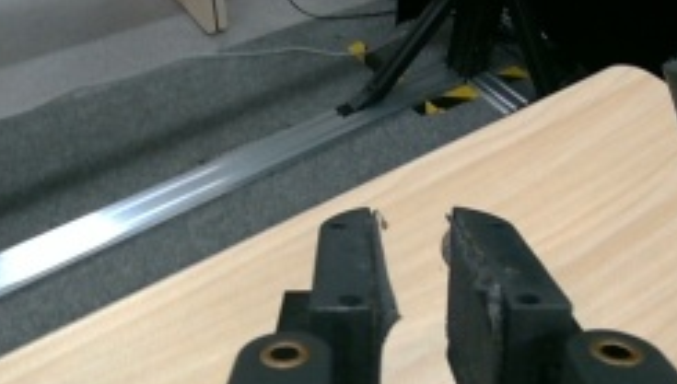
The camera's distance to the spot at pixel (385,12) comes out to 168.4 cm.
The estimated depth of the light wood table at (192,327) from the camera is 32.6 cm.
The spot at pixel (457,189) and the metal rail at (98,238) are 89.9 cm apart.
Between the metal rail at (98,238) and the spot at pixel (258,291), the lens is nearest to the spot at pixel (258,291).
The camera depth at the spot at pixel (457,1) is 132.7 cm.
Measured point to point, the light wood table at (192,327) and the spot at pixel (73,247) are 88.2 cm apart.
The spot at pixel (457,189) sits 40.1 cm from the camera.
